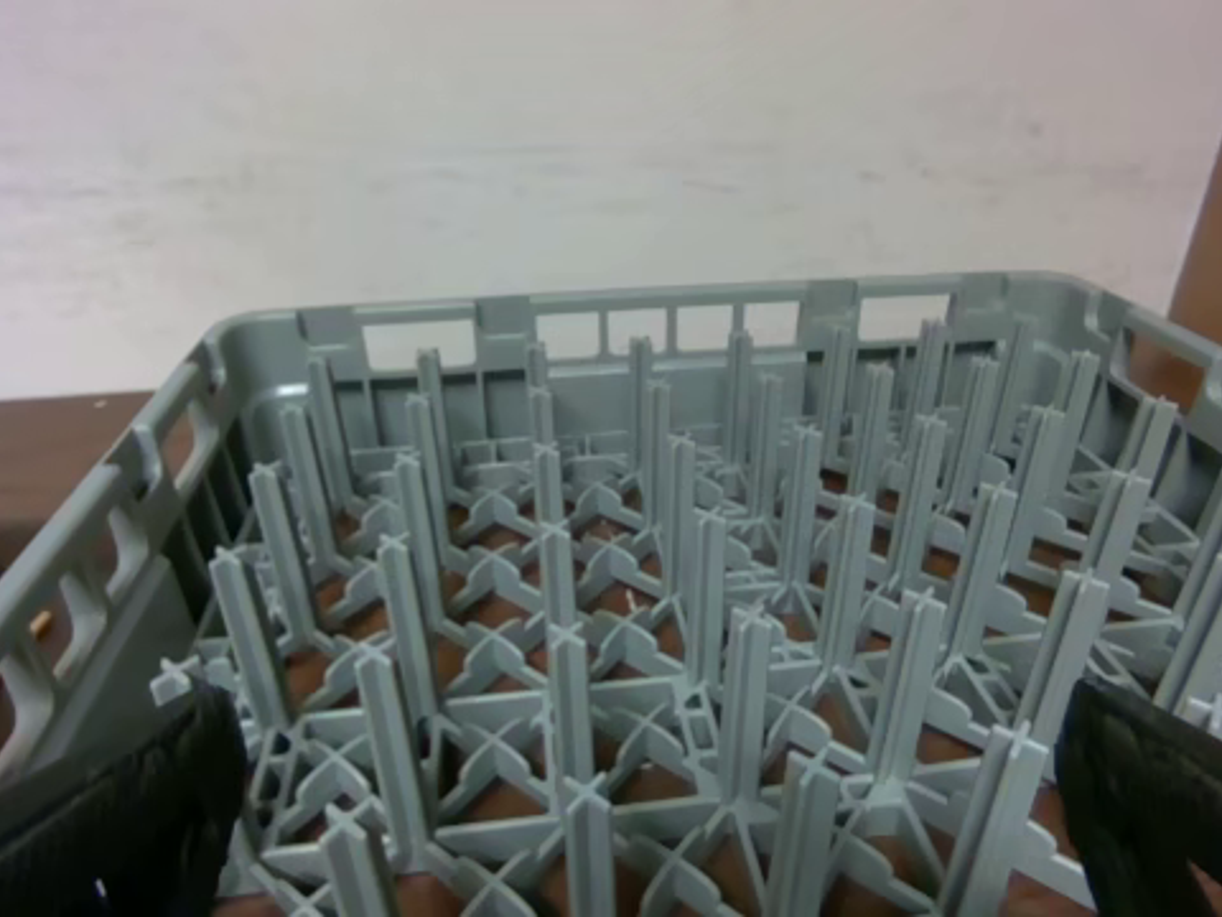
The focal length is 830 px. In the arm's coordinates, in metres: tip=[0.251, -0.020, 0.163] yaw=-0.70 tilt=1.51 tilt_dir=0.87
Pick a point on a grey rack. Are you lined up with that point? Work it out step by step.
Grey rack: at (591, 319)
Going straight down, the gripper lands: below the picture
Offset right in the picture ≈ -0.032 m
Offset up in the picture ≈ 0.415 m
Picture right, in the arm's axes = (cos(yaw), sin(yaw)) = (cos(-0.70), sin(-0.70)) = (0.765, -0.644)
Picture up, in the arm's axes = (-sin(yaw), cos(yaw)) = (0.644, 0.765)
Move = offset right * picture right + offset up * picture up = -0.032 * (0.765, -0.644) + 0.415 * (0.644, 0.765) = (0.243, 0.338) m
Goal = tip + move = (0.251, -0.020) + (0.243, 0.338) = (0.494, 0.318) m
Distance to move = sqrt(0.243^2 + 0.338^2) = 0.416 m
Lined up (within 0.02 m)? 0.416 >= 0.02, so no
